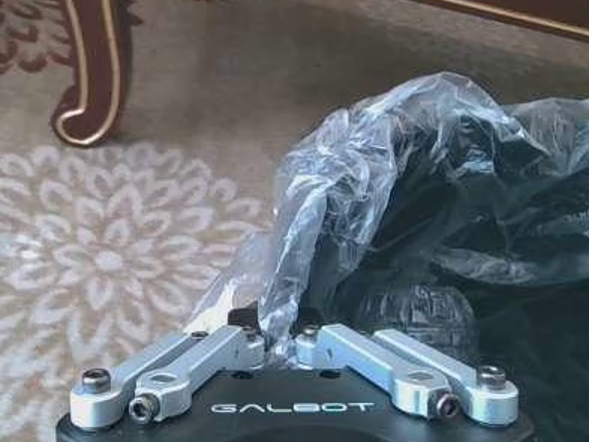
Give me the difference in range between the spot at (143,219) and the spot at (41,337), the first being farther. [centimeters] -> 14.6
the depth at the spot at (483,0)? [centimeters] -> 64.7
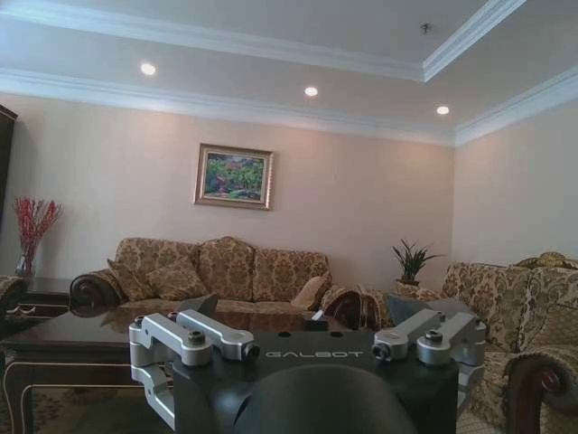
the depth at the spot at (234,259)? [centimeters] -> 339.5
